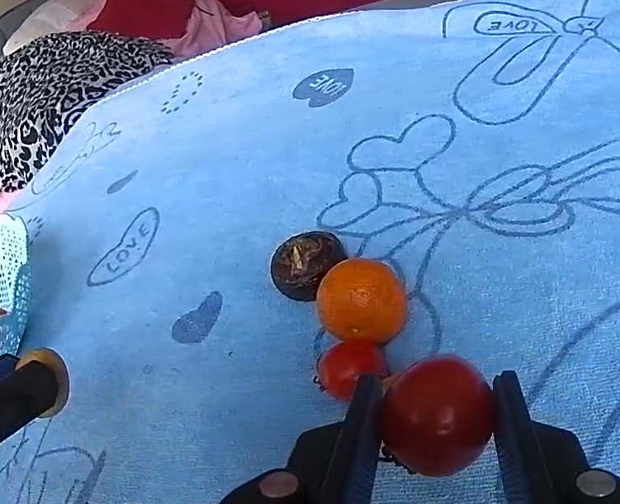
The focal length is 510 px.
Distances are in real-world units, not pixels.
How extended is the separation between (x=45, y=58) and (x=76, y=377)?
1610 millimetres

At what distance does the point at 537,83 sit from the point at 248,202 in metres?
0.228

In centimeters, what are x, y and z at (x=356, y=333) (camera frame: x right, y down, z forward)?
(1.9, 3.4, 21.2)

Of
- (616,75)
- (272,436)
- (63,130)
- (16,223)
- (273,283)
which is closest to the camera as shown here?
(272,436)

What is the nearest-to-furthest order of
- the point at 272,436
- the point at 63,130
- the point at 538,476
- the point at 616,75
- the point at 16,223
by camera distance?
the point at 538,476, the point at 272,436, the point at 616,75, the point at 16,223, the point at 63,130

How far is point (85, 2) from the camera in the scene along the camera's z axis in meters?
2.146

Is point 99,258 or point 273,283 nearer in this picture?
point 273,283

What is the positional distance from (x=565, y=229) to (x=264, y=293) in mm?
163

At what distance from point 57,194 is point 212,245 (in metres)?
0.298

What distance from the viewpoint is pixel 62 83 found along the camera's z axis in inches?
52.42

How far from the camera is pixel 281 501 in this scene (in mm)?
76

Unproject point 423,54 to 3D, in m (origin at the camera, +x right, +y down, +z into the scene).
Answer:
(0.101, -0.189, 0.449)

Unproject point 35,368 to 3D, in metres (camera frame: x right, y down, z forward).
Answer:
(-0.105, 0.041, 0.167)

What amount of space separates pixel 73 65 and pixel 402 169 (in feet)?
4.854

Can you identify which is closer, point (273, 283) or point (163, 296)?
point (273, 283)

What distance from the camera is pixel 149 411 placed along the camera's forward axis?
247mm

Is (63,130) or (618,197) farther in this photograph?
(63,130)

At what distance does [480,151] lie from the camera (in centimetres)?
30.4

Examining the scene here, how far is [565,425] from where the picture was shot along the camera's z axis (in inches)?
6.31

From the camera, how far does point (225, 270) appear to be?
1.016 ft

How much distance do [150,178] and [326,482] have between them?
41.3cm

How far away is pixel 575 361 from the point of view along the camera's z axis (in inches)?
6.90

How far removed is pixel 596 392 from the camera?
0.533 feet
